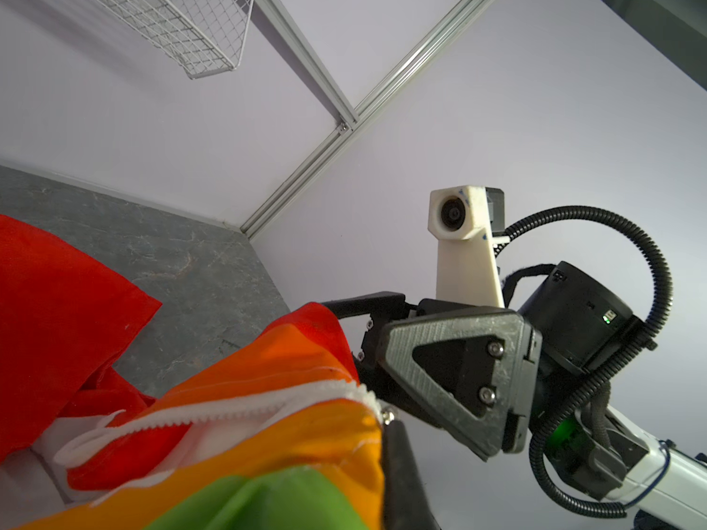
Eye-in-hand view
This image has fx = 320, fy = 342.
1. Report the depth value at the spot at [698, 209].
Approx. 22.1 in
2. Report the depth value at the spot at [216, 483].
Approx. 2.7 in
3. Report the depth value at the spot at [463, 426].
Approx. 5.5 in
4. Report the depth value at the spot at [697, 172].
Approx. 22.3 in
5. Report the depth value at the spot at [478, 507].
Approx. 25.8 in
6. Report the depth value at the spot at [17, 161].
Approx. 18.1 in
